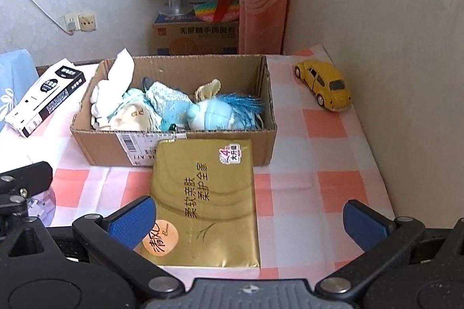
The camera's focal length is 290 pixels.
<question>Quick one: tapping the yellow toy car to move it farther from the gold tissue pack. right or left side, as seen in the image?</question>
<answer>left</answer>
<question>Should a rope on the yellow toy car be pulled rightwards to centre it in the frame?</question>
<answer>no</answer>
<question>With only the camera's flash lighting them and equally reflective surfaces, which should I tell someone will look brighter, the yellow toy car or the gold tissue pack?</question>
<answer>the gold tissue pack</answer>
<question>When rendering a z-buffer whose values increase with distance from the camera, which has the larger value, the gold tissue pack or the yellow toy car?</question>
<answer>the yellow toy car</answer>
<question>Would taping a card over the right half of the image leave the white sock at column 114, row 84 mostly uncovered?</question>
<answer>yes</answer>
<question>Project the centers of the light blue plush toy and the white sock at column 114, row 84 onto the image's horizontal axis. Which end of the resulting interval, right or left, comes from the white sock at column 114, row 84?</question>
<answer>left</answer>
